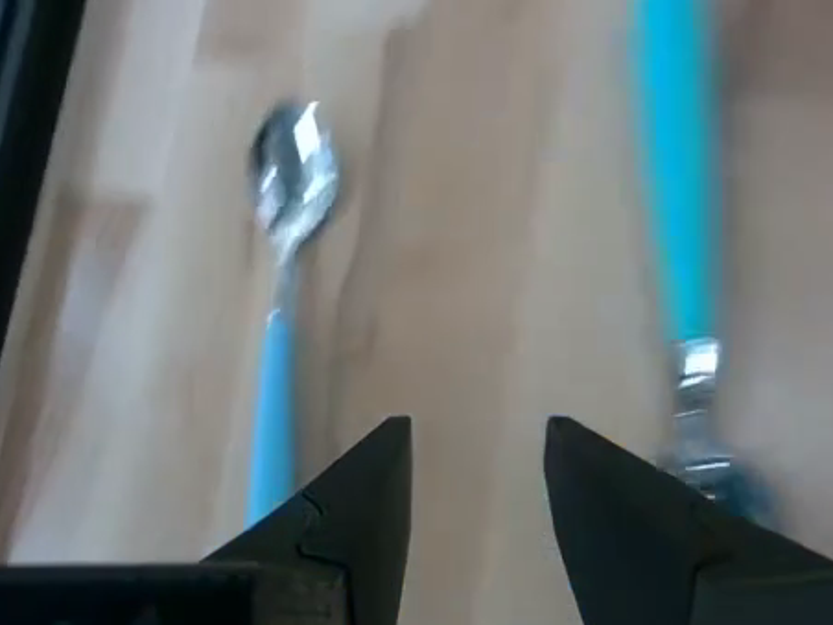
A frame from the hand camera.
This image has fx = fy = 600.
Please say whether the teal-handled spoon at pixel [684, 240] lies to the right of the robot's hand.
Yes
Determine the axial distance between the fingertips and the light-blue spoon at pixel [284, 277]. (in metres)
0.099 m
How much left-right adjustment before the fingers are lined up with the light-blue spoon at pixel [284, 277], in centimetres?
Left 5.8 cm
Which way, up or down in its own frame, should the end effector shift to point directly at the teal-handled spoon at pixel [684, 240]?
Up
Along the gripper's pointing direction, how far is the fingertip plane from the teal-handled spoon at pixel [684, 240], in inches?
2.9 in
